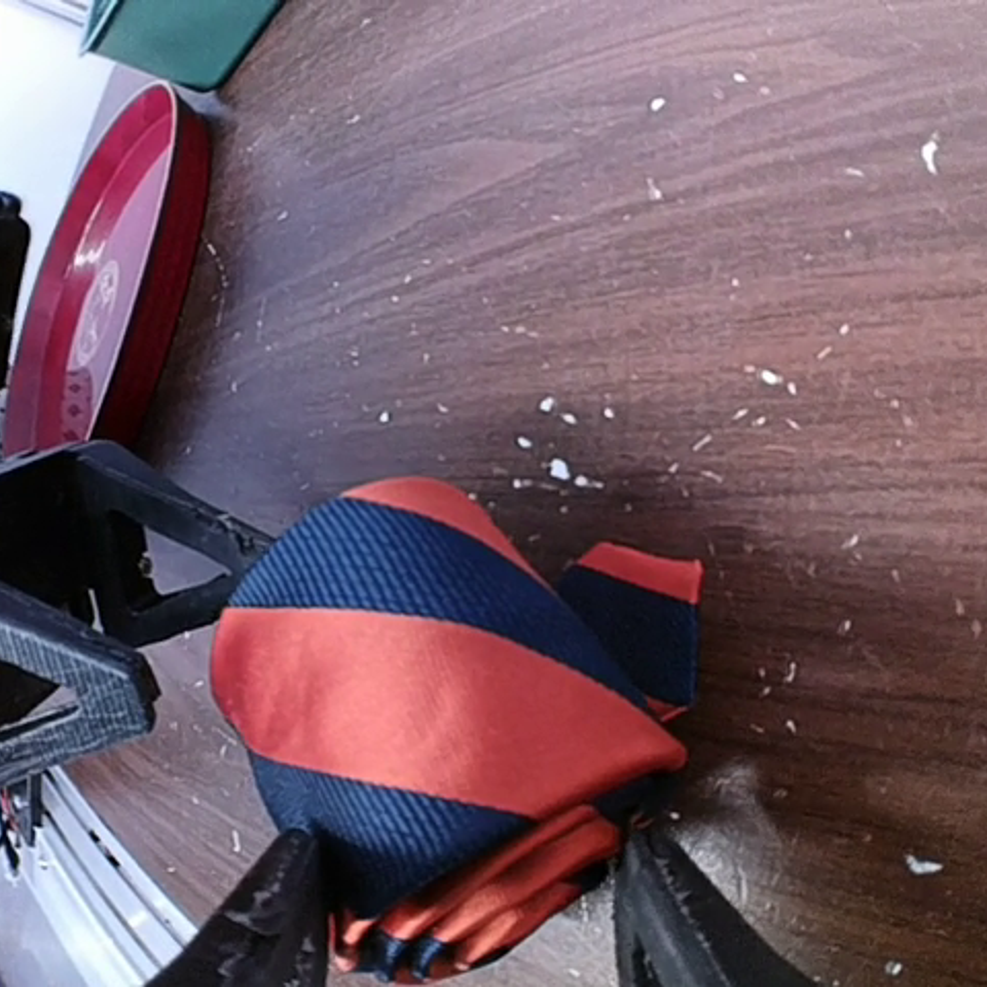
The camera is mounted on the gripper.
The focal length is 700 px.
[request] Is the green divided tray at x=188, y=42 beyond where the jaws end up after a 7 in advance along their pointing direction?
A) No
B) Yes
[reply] B
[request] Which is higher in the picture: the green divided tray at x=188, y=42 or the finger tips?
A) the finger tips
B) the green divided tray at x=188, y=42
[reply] B
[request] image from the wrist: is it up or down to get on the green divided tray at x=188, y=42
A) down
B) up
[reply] B
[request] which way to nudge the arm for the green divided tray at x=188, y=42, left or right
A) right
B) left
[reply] B
